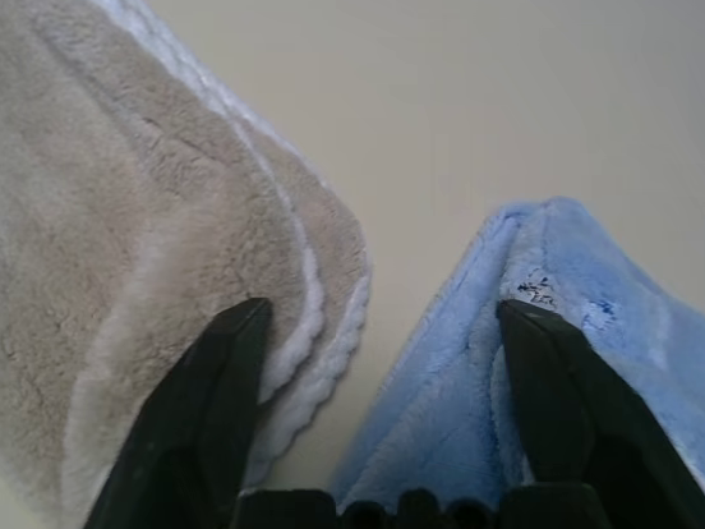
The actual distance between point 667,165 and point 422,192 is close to 19 centimeters.
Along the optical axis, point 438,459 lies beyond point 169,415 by 5 centimeters.
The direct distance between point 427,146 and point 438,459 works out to 14 centimeters.
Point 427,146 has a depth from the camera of 22 centimeters.
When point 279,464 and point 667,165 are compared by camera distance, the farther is point 667,165.
